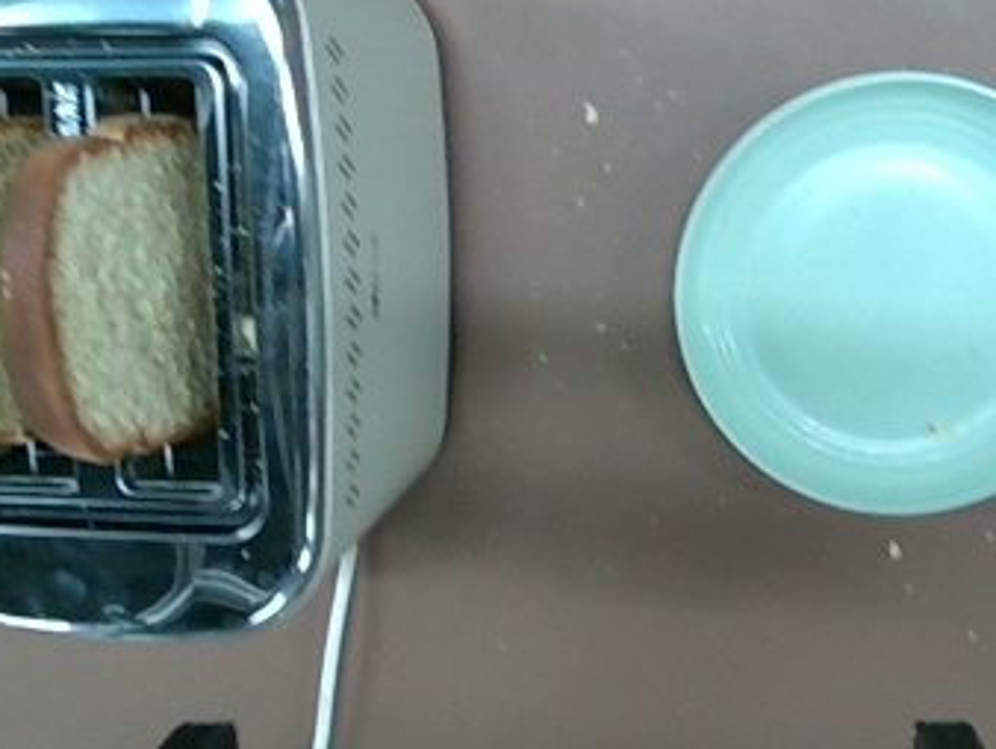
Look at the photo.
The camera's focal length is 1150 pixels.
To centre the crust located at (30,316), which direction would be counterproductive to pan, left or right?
right
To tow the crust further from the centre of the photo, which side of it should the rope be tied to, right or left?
left
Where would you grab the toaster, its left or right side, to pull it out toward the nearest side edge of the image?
left
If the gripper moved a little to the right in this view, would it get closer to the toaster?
no
